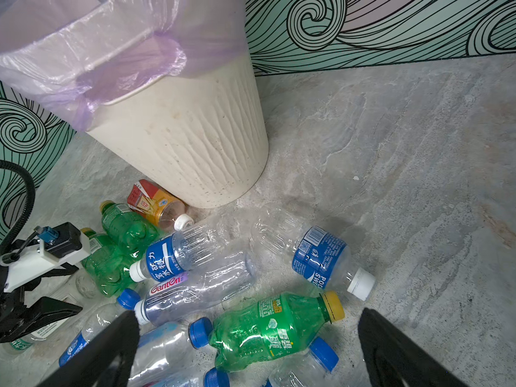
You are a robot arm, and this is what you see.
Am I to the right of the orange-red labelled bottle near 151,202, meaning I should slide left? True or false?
true
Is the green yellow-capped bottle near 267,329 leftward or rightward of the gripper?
right
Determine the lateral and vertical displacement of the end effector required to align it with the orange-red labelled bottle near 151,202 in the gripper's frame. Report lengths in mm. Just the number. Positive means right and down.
[-162, 98]
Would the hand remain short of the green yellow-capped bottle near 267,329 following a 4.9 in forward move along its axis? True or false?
false
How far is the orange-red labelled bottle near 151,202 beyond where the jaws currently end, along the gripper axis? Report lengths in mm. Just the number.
280
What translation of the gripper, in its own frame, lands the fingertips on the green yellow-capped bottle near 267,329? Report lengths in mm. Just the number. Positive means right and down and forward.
[25, 149, 97]
